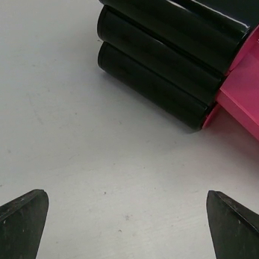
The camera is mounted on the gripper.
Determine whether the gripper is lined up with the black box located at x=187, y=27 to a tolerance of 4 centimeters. no
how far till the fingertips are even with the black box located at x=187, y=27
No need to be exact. About 24 centimeters, forward only.
